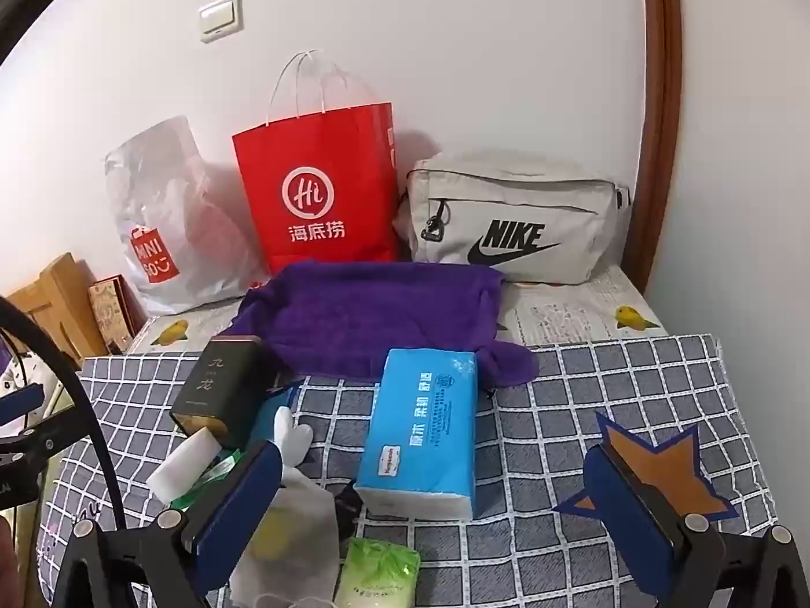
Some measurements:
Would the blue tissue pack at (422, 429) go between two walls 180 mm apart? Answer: Yes.
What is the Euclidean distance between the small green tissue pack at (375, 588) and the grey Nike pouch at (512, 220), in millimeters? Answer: 484
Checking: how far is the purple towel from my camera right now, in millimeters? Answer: 493
